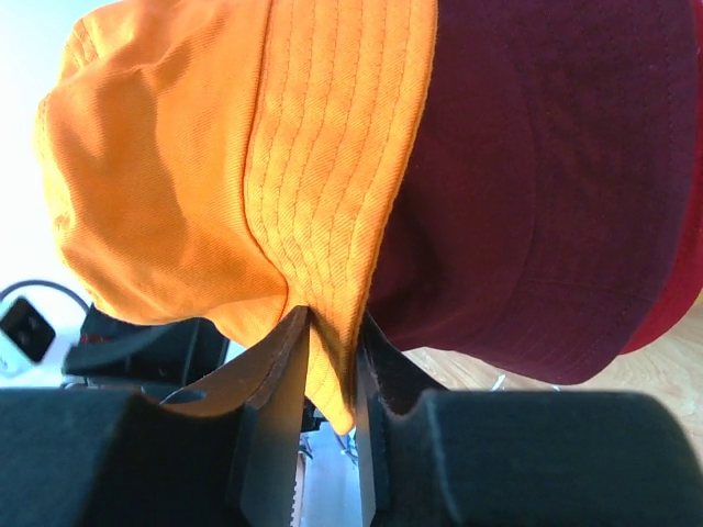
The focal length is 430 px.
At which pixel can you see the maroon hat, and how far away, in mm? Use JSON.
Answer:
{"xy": [549, 165], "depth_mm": 148}

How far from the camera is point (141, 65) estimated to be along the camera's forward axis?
0.14 m

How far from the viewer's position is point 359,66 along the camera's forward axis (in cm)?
10.6

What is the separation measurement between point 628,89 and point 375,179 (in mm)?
91

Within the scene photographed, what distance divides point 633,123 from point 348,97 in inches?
3.69

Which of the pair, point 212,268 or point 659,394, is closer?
point 212,268

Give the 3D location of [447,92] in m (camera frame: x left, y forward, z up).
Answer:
(-0.034, 0.146, 0.058)

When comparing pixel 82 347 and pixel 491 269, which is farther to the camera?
pixel 82 347

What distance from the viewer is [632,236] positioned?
5.79 inches

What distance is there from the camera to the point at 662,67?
12.7 centimetres

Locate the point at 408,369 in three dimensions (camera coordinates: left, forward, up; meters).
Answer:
(-0.012, 0.089, -0.023)

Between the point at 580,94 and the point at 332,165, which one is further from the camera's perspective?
the point at 580,94

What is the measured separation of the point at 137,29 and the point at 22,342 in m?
0.26

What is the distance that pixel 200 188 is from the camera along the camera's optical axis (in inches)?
5.57

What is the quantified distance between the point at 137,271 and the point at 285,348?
0.257 ft

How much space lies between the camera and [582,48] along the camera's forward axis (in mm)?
136

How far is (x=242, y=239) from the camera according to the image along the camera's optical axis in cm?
14.3

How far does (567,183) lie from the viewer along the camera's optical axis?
14.9 centimetres
